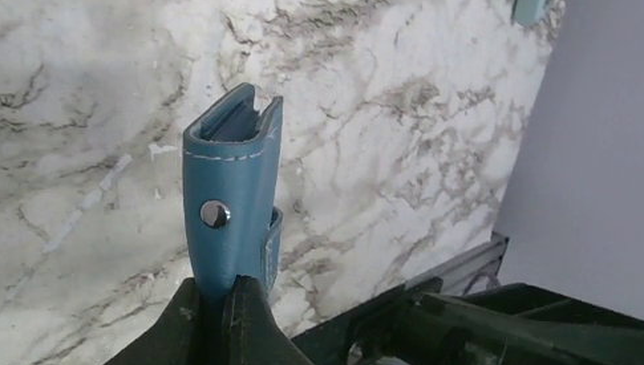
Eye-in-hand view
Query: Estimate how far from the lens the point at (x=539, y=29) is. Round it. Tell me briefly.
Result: The depth of the point at (x=539, y=29) is 28 inches.
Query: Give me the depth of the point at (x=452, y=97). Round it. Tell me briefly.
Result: The camera depth at the point at (x=452, y=97) is 23 inches.
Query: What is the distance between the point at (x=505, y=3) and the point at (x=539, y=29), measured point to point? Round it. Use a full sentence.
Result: The real-world distance between the point at (x=505, y=3) and the point at (x=539, y=29) is approximately 5 inches.
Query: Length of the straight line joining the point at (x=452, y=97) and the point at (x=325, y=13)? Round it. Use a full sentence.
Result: The segment joining the point at (x=452, y=97) and the point at (x=325, y=13) has a length of 9 inches.
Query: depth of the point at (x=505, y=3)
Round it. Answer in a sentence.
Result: The distance from the camera to the point at (x=505, y=3) comes out to 24 inches.
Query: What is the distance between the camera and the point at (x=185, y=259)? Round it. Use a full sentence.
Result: The z-distance from the camera to the point at (x=185, y=259) is 13 inches.
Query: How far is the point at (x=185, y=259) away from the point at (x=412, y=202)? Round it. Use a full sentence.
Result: The distance of the point at (x=185, y=259) from the point at (x=412, y=202) is about 12 inches.
